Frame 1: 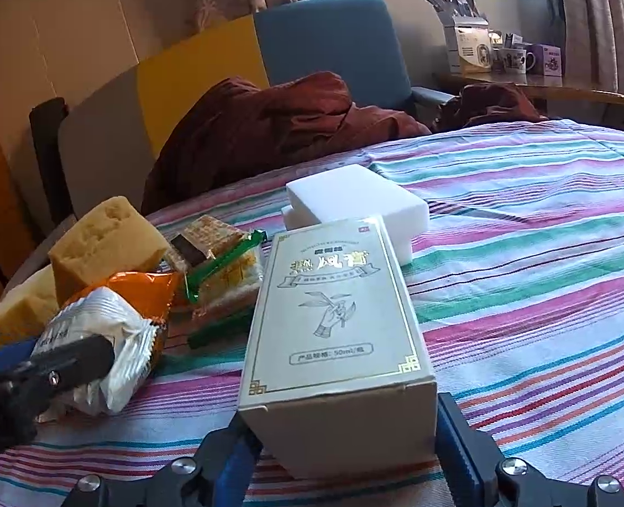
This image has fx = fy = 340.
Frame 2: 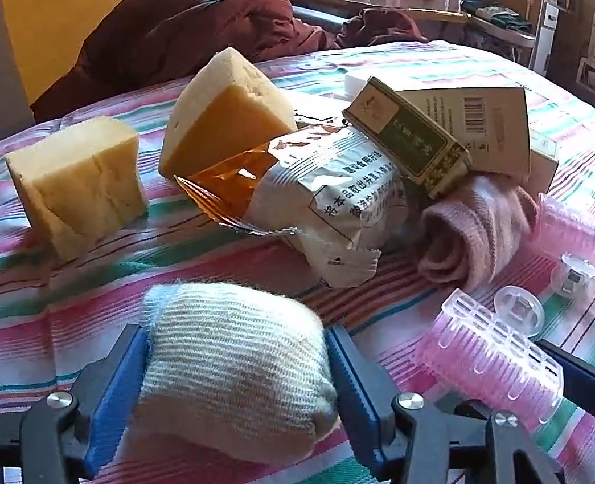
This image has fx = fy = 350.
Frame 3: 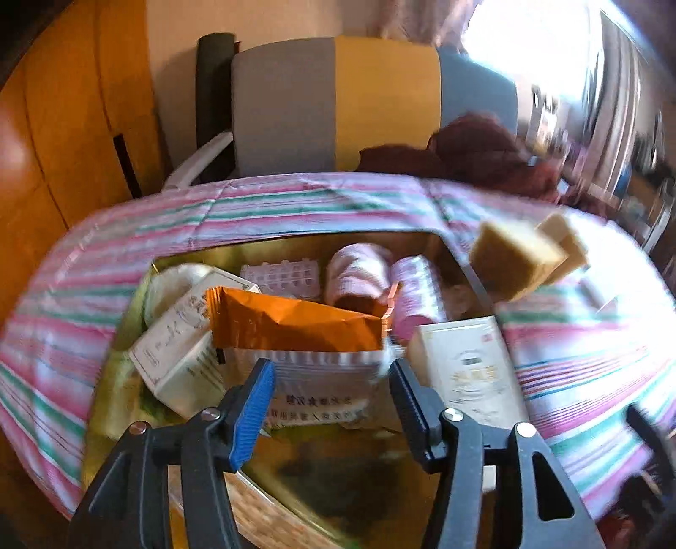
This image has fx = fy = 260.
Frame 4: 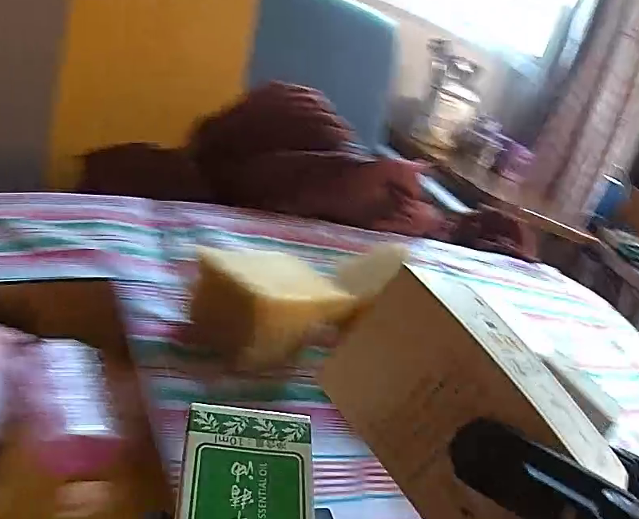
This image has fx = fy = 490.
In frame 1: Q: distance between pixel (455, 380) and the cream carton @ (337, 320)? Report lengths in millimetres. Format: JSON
{"estimate_mm": 61}
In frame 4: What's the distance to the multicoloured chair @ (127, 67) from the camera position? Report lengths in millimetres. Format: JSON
{"estimate_mm": 861}
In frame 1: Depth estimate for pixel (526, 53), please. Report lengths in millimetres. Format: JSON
{"estimate_mm": 844}
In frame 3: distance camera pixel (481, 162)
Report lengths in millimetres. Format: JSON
{"estimate_mm": 375}
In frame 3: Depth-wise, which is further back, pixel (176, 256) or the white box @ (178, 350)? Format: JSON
{"estimate": "pixel (176, 256)"}
